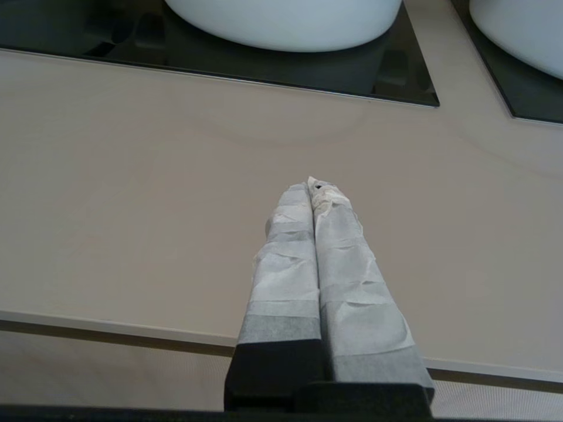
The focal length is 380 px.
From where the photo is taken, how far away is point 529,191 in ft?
1.051

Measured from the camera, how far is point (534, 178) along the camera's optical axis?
0.332m

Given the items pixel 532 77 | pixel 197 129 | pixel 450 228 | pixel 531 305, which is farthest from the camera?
pixel 532 77

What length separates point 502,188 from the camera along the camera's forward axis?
1.051ft

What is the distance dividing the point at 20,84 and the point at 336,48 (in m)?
0.318

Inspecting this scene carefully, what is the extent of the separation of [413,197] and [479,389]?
0.469 feet

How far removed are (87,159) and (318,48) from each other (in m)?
0.263

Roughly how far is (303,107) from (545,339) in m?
0.265

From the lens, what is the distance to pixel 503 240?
0.284 m

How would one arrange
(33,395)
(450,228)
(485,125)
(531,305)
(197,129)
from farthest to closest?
(485,125)
(197,129)
(450,228)
(531,305)
(33,395)

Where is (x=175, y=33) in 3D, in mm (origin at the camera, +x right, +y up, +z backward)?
(-121, 201, -425)

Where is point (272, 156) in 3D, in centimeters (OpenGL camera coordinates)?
(-0.8, 4.5, -31.8)

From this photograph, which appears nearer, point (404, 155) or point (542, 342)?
point (542, 342)

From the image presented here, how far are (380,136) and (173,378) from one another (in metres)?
0.260

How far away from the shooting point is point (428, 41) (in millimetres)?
477

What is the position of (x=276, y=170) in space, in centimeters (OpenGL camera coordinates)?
(-0.4, 3.2, -30.7)

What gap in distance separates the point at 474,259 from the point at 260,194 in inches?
6.43

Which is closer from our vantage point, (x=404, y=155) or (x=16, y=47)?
(x=404, y=155)

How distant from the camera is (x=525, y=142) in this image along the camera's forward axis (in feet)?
1.194

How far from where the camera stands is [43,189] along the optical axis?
0.274 metres

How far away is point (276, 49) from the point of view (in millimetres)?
411

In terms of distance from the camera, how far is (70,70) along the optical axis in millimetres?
366

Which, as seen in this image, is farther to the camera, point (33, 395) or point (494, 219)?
point (494, 219)
